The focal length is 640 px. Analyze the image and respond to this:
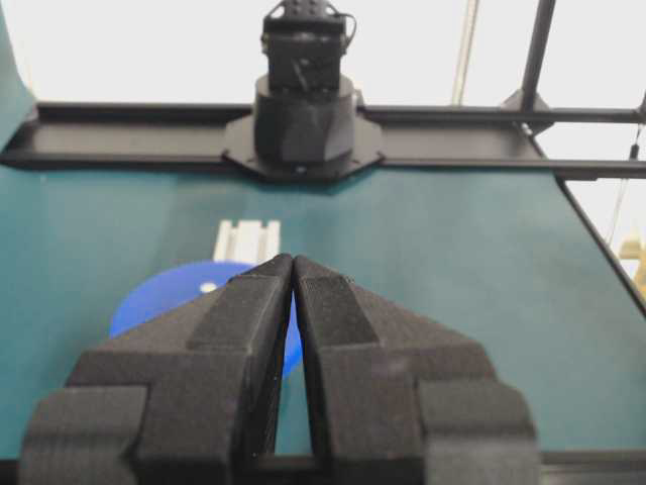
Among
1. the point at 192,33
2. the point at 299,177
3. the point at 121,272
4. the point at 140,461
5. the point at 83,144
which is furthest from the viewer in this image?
the point at 192,33

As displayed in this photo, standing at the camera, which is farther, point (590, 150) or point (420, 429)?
point (590, 150)

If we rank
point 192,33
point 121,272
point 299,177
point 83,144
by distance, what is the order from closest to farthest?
point 121,272 → point 299,177 → point 83,144 → point 192,33

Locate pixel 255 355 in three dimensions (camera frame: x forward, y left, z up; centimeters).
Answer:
(10.3, 0.9, -1.9)

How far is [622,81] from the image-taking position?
4.051ft

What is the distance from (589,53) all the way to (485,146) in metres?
0.471

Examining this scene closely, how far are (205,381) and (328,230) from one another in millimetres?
618

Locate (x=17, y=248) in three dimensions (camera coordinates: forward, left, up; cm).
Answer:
(66.7, 30.6, -1.0)

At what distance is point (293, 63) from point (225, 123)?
0.233 m

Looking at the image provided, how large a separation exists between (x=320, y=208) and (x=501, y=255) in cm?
20.8

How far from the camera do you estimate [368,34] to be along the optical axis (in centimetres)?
114.4

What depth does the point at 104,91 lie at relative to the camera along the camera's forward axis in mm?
1156

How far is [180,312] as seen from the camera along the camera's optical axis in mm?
114

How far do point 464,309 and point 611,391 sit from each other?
141 millimetres

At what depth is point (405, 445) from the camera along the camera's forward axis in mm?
78

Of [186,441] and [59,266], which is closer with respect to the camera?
[186,441]

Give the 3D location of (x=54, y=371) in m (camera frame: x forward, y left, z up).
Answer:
(0.521, 0.209, -0.108)

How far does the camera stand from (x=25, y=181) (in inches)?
30.97

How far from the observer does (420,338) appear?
99mm

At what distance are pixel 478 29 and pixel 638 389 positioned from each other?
79.6cm

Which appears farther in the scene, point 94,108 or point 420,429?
point 94,108

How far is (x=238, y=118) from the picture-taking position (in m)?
0.968

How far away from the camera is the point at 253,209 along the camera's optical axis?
741 millimetres
